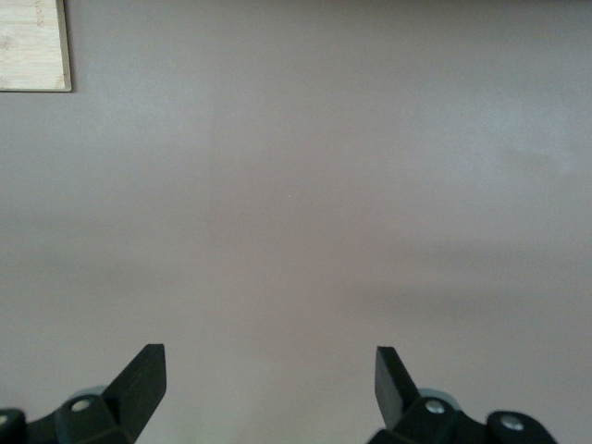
Prompt: Let me check the distance from the spot at x=456, y=80 to the spot at x=171, y=23.
(a) 17.2 inches
(b) 33.5 inches
Response: a

Prompt: How far is the spot at x=236, y=99 from where the picture was taken?
(a) 7.9 inches
(b) 4.7 inches
(c) 13.0 inches
(d) 21.6 inches
Response: d

Prompt: From this vantage point, how far off is the spot at x=52, y=51?
(a) 185.4 inches
(b) 20.7 inches
(c) 43.0 inches
(d) 89.3 inches
Response: b

Prompt: Is the spot at x=456, y=80 out past 10 inches from the camera?
(a) Yes
(b) No
Response: a

Prompt: What's the distance to the spot at x=158, y=142 from the camera position?
(a) 22.2 inches
(b) 34.8 inches
(c) 54.7 inches
Response: a

Prompt: Length of the straight line joining the spot at x=52, y=51 and the spot at x=236, y=99?
(a) 16.1 inches
(b) 11.0 inches
Response: b

Prompt: In this picture, how far from the camera is the spot at x=294, y=178?
(a) 12.5 inches
(b) 22.5 inches
Response: b

